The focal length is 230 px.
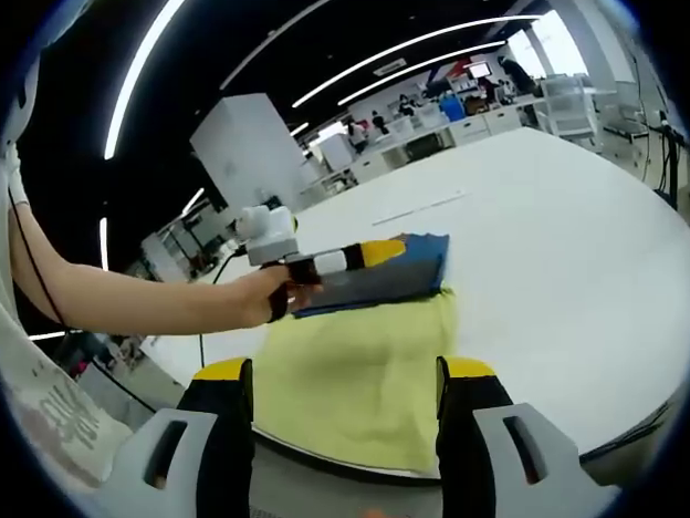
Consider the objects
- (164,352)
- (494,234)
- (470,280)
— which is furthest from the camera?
(164,352)

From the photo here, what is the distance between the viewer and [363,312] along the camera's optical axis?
368 millimetres

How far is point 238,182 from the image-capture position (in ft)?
9.93

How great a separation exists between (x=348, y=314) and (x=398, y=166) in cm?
269.7

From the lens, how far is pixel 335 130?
190.58 inches

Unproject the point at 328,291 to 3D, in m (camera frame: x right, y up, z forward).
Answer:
(-0.032, -0.066, 0.468)

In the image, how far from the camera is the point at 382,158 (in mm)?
2328

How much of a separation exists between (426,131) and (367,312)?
92.21 inches

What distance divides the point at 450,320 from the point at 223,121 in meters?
3.53

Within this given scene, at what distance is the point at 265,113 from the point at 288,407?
152.13 inches

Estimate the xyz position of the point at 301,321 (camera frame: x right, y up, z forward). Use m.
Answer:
(-0.084, -0.120, 0.436)

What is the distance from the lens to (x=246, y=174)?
9.587 feet

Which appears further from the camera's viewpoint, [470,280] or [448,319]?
[470,280]

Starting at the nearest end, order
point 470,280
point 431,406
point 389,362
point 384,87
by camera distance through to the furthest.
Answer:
point 431,406
point 389,362
point 470,280
point 384,87

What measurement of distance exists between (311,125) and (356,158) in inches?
174.10

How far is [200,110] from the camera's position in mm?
2332

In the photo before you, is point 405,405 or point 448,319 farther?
point 448,319

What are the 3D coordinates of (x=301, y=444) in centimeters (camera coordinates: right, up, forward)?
(-5.1, -22.0, 21.1)

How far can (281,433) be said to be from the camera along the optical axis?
235 millimetres

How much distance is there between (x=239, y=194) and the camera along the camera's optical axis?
312.6 centimetres

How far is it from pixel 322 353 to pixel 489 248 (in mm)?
312

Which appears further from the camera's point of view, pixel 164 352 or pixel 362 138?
pixel 362 138

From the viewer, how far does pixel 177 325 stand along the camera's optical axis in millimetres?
193
